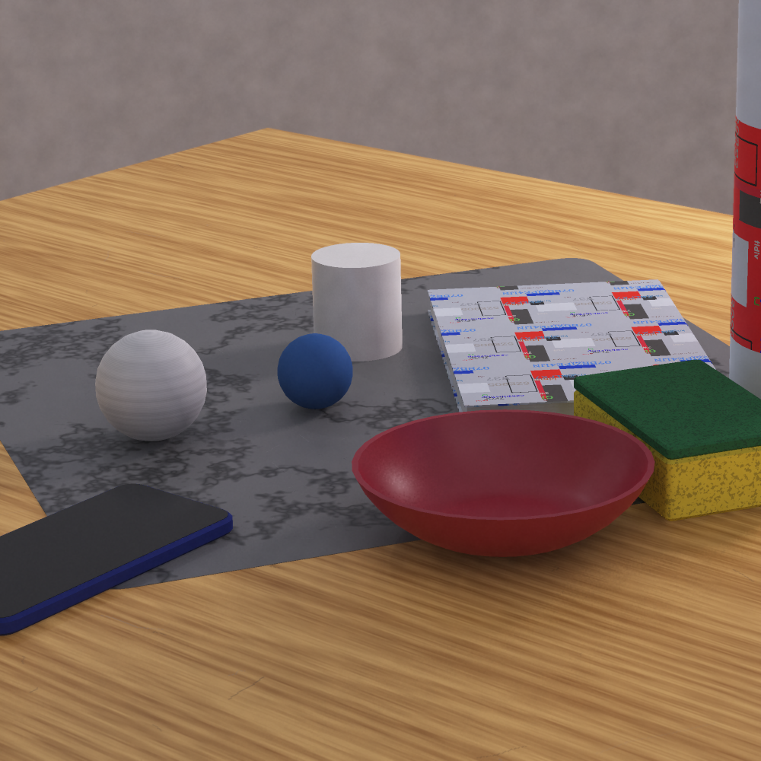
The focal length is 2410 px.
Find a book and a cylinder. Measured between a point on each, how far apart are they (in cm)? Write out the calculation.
Book: at (552, 339), depth ≈ 133.1 cm
Cylinder: at (358, 298), depth ≈ 133.3 cm
Difference across the image ≈ 10.9 cm
Depth difference = 133.3 − 133.1 = 0.2 cm
Total distance = √(difference across the image² + depth difference²) = √(10.9² + 0.2²) = 10.9 cm
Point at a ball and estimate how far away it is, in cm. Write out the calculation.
Location: (315, 370)
Edge pixels: (307, 408), (322, 334)
Size in the image = √((322 − 307)² + (408 − 334)²) = 76 px
Actual size ≈ 3.9 cm
Depth = focal length × actual size ÷ size in the image = 2410 × 3.9 ÷ 76 = 123.7 cm
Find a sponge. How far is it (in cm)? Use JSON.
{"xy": [683, 434], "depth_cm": 112.1}
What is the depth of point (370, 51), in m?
4.25
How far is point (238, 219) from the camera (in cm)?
163.3
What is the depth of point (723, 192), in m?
4.46
